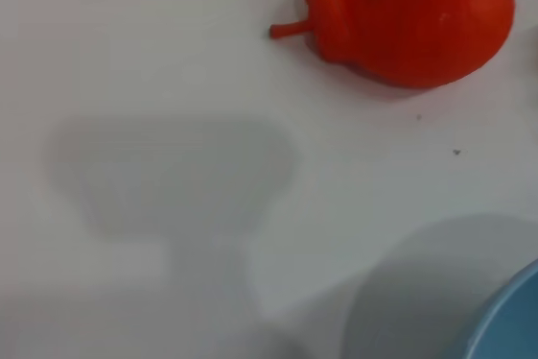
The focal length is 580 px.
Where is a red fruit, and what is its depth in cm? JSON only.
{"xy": [420, 33], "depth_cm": 23.5}
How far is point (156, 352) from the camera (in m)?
0.225
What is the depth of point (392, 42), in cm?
24.3
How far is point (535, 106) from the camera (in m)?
0.286
